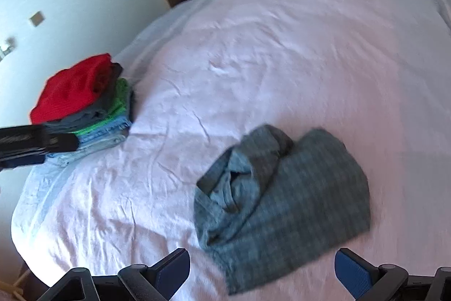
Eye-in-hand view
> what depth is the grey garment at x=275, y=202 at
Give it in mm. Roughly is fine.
423
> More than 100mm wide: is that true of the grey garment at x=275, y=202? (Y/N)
Y
